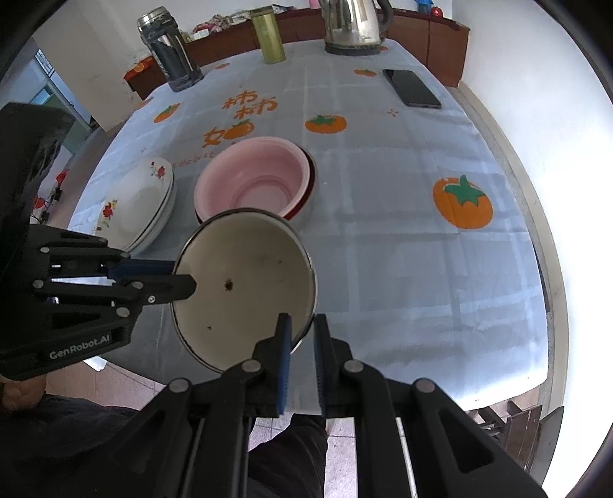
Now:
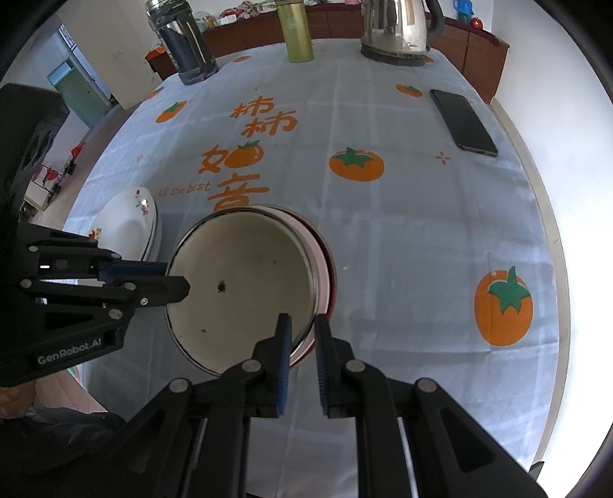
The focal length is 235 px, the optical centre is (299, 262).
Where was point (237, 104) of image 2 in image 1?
[226, 98]
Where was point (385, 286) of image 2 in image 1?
[357, 191]
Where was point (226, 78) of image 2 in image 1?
[211, 82]
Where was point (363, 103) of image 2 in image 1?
[327, 85]
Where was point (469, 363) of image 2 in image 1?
[442, 241]
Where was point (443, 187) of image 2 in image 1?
[393, 129]
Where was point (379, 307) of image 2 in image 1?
[355, 204]
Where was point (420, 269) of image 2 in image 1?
[382, 178]
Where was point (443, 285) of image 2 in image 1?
[403, 187]
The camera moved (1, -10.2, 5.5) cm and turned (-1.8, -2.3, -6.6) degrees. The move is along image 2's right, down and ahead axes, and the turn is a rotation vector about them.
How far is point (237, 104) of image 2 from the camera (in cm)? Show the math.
In image 1: (226, 98)
Lens distortion: too large to triangulate
Depth ≈ 35.0 cm
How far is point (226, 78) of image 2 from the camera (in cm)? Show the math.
In image 1: (211, 82)
Lens distortion: too large to triangulate
Depth ≈ 42.3 cm
